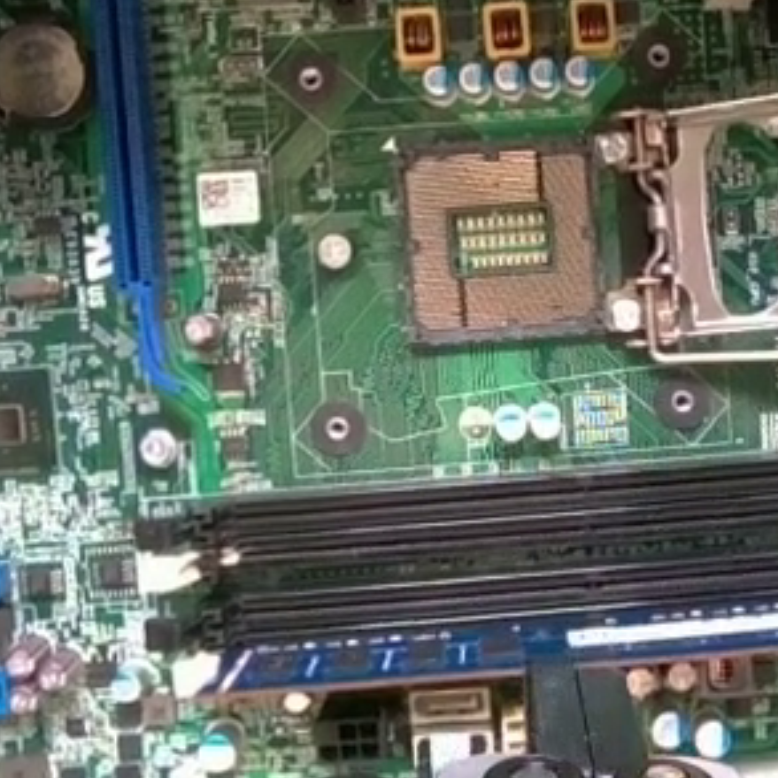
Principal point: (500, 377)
Operator: What is the position of the open processor socket expressed in the camera frame? Axes: x right, y down, z forward. Answer in cm.
Robot: [0.0, -2.9, 22.6]
Operator: Hey, could you tell me where the ram sits relative to the gripper camera? Give me x, y, z in cm, with the axes defined as x right, y down, z forward.
Robot: [-1.1, 5.7, 20.9]
